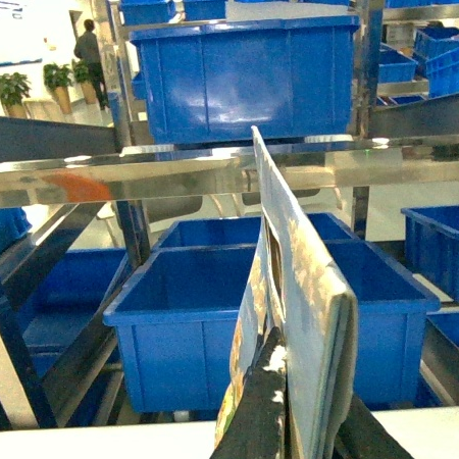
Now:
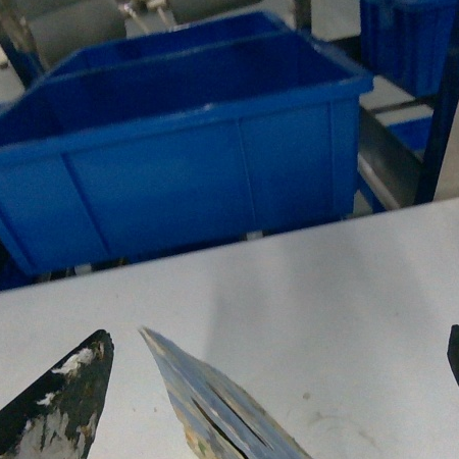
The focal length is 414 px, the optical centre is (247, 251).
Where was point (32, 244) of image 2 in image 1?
[149, 386]
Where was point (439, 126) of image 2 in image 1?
out of view
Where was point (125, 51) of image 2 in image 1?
[213, 229]
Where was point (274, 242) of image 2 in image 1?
hidden
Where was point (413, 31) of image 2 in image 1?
[454, 251]
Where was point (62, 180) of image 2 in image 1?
[194, 340]
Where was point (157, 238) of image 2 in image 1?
hidden
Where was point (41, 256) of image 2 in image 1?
[151, 397]
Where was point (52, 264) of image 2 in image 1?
[157, 405]
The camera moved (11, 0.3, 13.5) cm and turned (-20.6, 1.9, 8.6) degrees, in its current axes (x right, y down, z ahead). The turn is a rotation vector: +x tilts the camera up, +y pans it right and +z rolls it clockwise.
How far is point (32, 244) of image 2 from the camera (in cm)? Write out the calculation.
Same point in image 1: (149, 386)
Lens distortion: small
With the camera's turn undone = (149, 386) rotated by (20.6, -1.9, -8.6) degrees = (150, 247)
Shift in x = 150 - 32 = 118 px
Pixels from centre = 150 - 247 = -97 px
Depth = (focal length × move right - pixels from centre × move ahead) / shift = (414 × 11 - (-97) × 13.5) / 118 = (4554 - (-1309.5)) / 118 = 5863.5 / 118 = 49.7 cm
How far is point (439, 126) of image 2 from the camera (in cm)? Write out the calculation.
Same point in image 1: out of view, so can't triangulate
Depth by eye ≈ 38.6 cm
